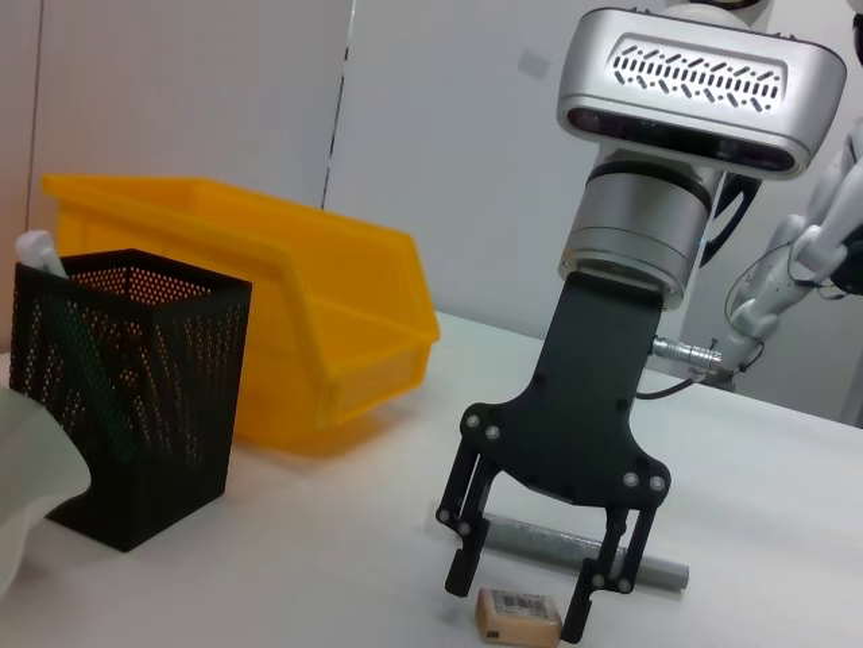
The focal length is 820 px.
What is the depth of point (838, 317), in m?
2.337
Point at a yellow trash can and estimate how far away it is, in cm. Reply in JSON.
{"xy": [269, 309], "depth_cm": 44.2}
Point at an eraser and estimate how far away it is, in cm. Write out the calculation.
Location: (518, 613)
Edges: (474, 613), (561, 624)
Apparent size = sqrt((561 - 474)^2 + (624 - 613)^2) = 88 px
True size ≈ 3.6 cm
Depth = focal length * true size / apparent size = 820 * 3.6 / 88 = 33.5 cm
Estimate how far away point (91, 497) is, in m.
0.351
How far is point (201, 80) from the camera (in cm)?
65.4
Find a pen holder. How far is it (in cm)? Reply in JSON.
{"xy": [128, 392], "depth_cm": 33.4}
